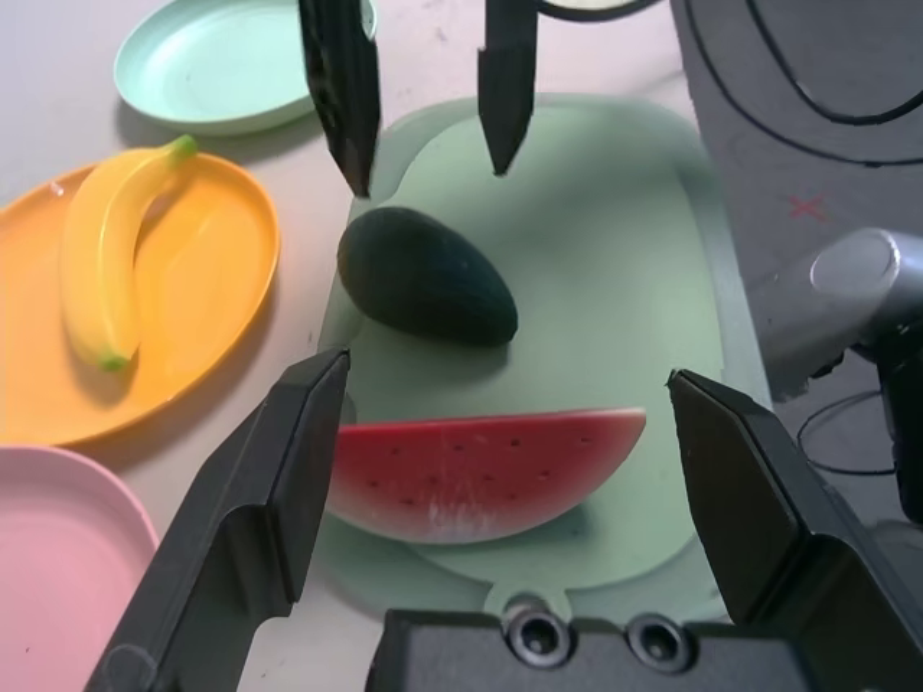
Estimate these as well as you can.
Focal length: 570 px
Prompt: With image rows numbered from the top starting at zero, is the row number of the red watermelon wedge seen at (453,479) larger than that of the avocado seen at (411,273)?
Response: yes

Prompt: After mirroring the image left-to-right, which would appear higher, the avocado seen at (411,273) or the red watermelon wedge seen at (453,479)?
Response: the avocado

